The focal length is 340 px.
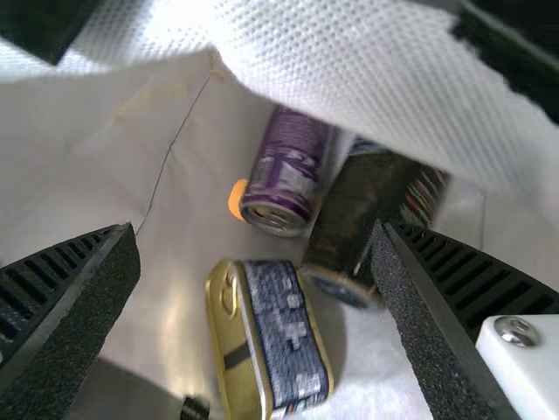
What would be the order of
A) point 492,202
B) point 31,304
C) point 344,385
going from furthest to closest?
point 492,202, point 344,385, point 31,304

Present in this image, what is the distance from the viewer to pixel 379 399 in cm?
22.4

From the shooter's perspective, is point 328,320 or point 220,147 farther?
point 220,147

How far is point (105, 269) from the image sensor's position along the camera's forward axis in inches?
3.64

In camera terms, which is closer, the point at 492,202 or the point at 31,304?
the point at 31,304

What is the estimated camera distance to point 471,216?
272mm

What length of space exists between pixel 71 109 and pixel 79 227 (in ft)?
0.583

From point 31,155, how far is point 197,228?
0.824 feet

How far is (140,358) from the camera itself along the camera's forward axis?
265 millimetres

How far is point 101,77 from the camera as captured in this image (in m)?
0.442

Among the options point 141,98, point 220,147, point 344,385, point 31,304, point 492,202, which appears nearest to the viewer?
point 31,304

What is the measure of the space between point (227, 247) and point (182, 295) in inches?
2.11

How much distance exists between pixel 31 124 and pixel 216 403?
402 mm

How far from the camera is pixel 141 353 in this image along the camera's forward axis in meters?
0.267

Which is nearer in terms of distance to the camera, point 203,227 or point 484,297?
point 484,297

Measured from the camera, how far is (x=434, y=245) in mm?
95

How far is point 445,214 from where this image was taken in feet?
0.908

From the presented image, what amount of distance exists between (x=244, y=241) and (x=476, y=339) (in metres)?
0.240

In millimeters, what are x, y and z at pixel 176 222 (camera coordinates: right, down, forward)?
(-95, 12, 316)

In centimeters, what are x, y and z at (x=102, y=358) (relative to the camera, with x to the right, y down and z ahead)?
(-14.1, 11.8, 26.9)

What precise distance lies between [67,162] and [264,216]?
0.865 ft

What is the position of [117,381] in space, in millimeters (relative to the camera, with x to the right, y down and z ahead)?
(-124, 130, 258)

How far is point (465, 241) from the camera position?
26.4cm
